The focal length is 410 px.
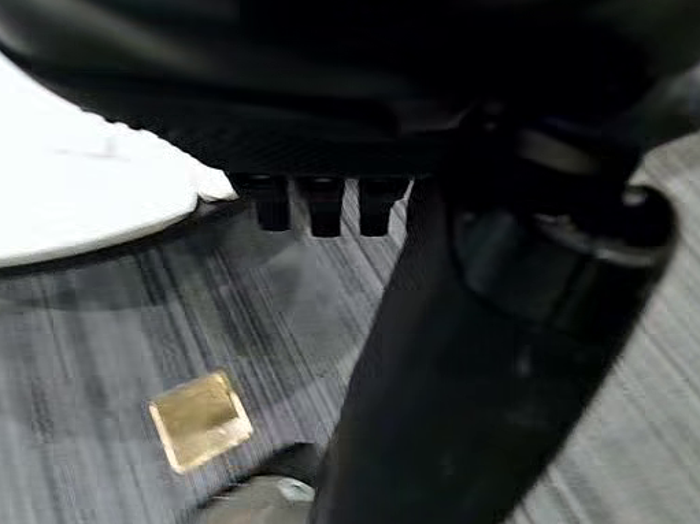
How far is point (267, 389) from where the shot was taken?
680 mm

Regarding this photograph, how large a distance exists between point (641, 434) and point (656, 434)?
0.088ft

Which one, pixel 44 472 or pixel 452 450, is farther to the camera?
pixel 44 472

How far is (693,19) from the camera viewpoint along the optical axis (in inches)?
1.70

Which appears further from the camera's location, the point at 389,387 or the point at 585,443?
the point at 585,443

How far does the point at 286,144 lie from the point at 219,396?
0.683 meters

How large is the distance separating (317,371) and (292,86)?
2.235 ft

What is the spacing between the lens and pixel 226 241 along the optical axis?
817 millimetres

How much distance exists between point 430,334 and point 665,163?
1.230 m

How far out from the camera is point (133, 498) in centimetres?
59.8

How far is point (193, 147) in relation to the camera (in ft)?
0.229

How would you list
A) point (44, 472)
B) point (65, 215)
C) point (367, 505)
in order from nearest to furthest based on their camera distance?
point (367, 505), point (65, 215), point (44, 472)

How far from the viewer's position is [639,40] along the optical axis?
0.144ft

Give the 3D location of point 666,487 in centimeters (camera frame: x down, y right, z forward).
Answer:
(36.2, 50.8, 63.0)

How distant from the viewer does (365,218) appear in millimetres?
161

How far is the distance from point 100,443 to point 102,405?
0.059 m

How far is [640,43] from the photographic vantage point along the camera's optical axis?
44 millimetres

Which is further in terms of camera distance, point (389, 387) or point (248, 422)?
point (248, 422)

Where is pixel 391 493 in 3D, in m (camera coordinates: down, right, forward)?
(0.038, 0.007, 0.066)

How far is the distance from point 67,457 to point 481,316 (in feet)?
2.562

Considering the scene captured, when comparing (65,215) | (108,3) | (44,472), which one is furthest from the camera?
(44,472)

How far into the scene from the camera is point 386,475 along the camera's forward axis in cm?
6.4

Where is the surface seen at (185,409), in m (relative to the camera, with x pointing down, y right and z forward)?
(0.239, -0.263, 0.662)
